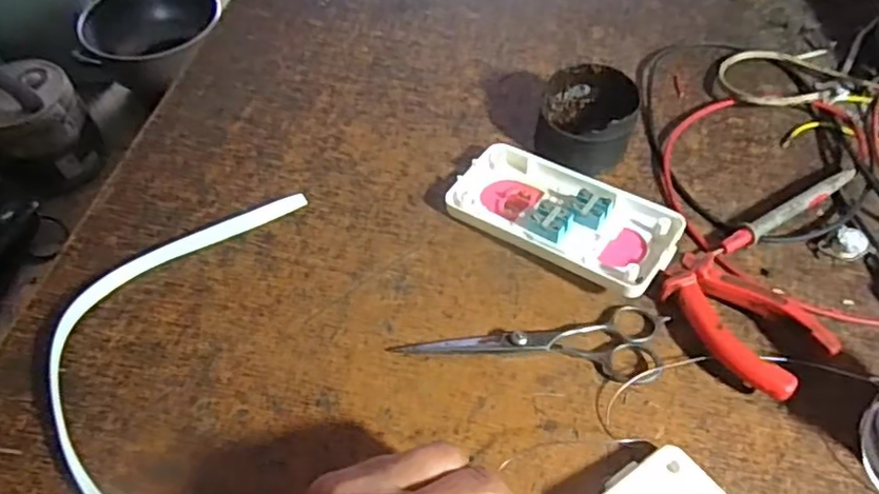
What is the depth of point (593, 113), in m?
0.38
